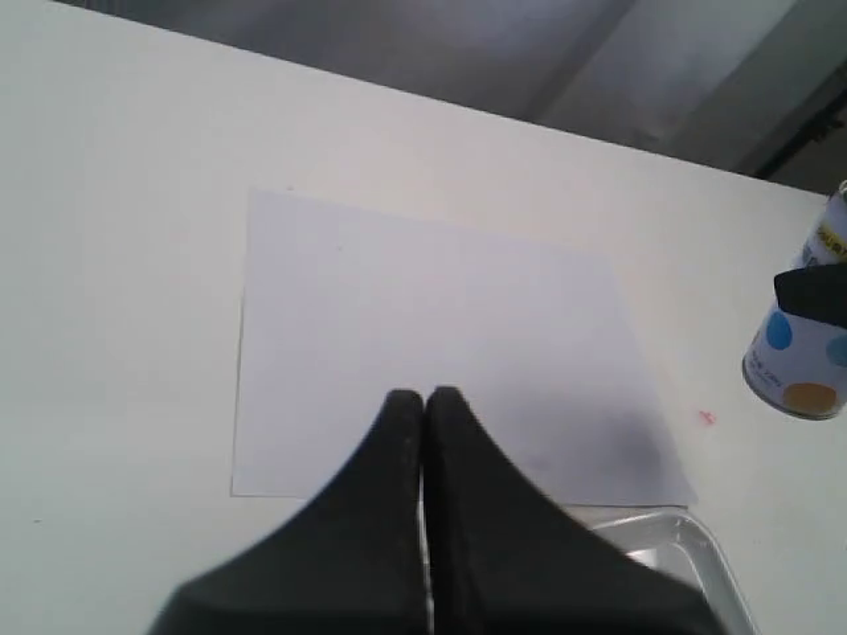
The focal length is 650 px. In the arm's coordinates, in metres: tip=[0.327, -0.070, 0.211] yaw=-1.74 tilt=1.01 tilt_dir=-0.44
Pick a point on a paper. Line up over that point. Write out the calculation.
Paper: pixel (437, 331)
Where the gripper would land: (215, 630)
Offset right in the picture ~ 0.123 m
Offset up in the picture ~ 0.198 m
Picture right, in the arm's axes = (cos(yaw), sin(yaw)) = (cos(-1.74), sin(-1.74)) = (-0.168, -0.986)
Picture up, in the arm's axes = (-sin(yaw), cos(yaw)) = (0.986, -0.168)
Move = offset right * picture right + offset up * picture up = 0.123 * (-0.168, -0.986) + 0.198 * (0.986, -0.168) = (0.175, -0.155) m
Goal = tip + move = (0.327, -0.070) + (0.175, -0.155) = (0.502, -0.225) m
Distance to move = sqrt(0.175**2 + (-0.155)**2) = 0.234 m
Lined up to begin with (within 0.02 m)? 0.234 >= 0.02, so no
